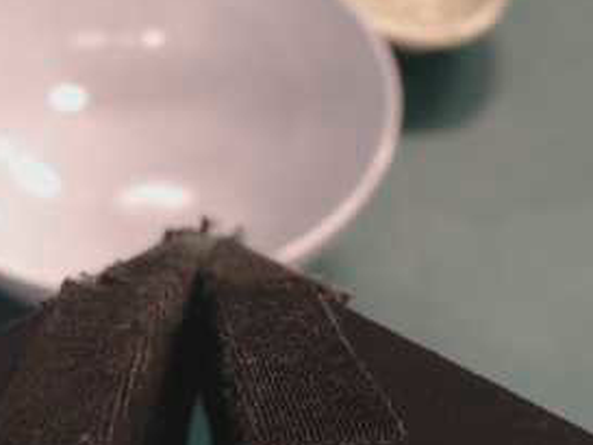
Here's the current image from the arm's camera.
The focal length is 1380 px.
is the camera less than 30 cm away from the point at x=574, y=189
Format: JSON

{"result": false}

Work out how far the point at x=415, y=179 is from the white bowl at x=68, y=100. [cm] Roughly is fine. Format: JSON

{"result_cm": 11}

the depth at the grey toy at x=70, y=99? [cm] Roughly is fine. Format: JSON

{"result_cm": null}

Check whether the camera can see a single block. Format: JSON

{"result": false}

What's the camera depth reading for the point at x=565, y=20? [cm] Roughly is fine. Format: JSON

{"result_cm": 47}

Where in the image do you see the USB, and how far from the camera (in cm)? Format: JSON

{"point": null, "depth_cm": null}

